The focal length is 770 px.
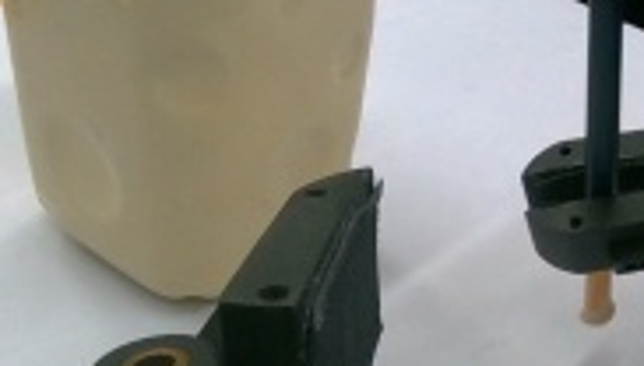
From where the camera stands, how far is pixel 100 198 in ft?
0.799

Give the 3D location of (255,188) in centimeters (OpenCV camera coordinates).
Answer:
(-1.8, 0.2, 23.2)

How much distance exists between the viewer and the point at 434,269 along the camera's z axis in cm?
28.0

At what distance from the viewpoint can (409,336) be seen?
25.2 centimetres

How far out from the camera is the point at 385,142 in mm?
347

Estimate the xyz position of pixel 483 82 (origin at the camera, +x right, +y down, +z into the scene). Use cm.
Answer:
(8.6, -5.3, 40.2)

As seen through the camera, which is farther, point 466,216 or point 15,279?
point 466,216

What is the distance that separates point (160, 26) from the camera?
19.6cm

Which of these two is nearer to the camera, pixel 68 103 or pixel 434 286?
pixel 68 103

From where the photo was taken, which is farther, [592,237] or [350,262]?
[592,237]

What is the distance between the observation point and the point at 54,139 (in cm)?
24.5

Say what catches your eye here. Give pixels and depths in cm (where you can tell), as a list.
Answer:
- cup [188,65]: 20.0 cm
- pencil [603,65]

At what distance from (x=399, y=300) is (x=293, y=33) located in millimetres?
102

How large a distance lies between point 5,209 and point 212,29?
134 millimetres

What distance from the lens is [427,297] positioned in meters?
0.267

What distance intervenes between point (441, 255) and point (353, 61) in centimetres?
8.6

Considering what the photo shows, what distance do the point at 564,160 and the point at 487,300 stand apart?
10.0 centimetres

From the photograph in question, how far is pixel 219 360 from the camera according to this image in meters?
0.077
